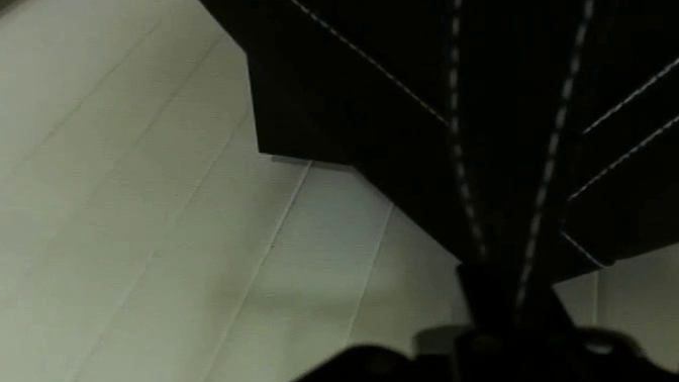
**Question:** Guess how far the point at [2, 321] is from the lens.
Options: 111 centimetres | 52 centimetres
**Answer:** 52 centimetres

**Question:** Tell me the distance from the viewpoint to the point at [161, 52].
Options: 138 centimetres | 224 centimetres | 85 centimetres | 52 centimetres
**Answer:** 85 centimetres

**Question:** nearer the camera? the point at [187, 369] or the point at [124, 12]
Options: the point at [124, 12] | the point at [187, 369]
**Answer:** the point at [187, 369]

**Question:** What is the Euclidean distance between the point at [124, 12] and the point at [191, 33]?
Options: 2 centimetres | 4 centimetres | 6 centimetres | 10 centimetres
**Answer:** 10 centimetres

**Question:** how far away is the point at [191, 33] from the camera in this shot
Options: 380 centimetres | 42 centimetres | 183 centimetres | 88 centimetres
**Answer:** 88 centimetres

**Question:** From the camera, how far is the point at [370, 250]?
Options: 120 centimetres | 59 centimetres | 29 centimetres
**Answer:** 59 centimetres

